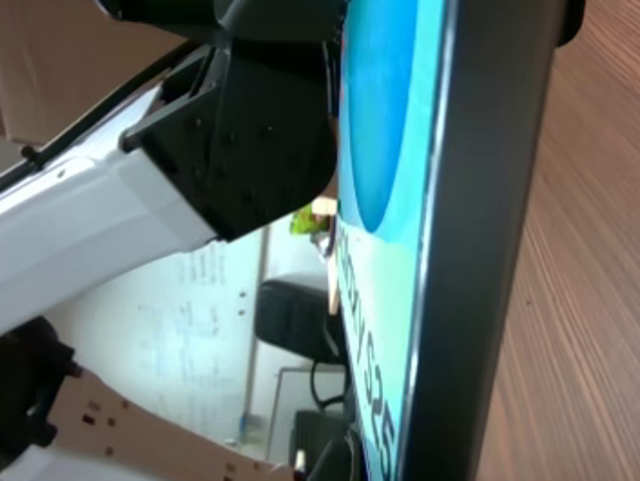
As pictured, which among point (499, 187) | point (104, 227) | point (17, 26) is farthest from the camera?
point (17, 26)

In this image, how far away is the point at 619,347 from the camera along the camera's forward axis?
29.7cm

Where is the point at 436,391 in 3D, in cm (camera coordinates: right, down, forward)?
(1.0, 1.3, 5.1)

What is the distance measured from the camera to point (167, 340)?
289.2 centimetres

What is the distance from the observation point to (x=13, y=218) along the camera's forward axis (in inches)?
10.62

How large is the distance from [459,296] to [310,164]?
0.689 feet

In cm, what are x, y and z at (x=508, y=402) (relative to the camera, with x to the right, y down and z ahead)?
(14.2, 12.1, 42.6)

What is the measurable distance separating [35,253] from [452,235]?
27.1cm

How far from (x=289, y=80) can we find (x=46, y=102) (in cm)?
75.3

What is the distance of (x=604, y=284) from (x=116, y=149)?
0.854ft

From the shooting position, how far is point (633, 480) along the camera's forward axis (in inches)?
10.72

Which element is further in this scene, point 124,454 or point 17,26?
point 17,26

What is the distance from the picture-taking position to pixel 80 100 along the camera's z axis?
0.869m

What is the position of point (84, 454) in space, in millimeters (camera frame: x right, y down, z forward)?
(-142, 130, 369)

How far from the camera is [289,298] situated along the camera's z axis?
2.640 metres

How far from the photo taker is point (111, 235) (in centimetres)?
27.3

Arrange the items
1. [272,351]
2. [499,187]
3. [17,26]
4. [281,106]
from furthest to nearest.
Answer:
[272,351], [17,26], [281,106], [499,187]

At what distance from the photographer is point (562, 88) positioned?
0.399m

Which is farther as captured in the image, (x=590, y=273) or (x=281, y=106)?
(x=590, y=273)

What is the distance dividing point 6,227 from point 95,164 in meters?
0.053

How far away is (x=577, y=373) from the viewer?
33.5 cm

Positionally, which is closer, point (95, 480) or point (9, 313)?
point (9, 313)

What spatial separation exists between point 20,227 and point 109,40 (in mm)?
629
